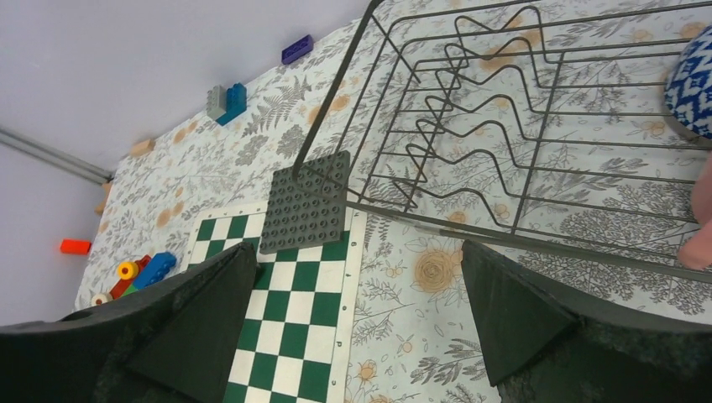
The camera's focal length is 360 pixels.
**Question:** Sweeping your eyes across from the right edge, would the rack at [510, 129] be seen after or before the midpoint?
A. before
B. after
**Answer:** A

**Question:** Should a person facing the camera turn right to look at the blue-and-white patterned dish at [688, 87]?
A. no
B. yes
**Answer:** A

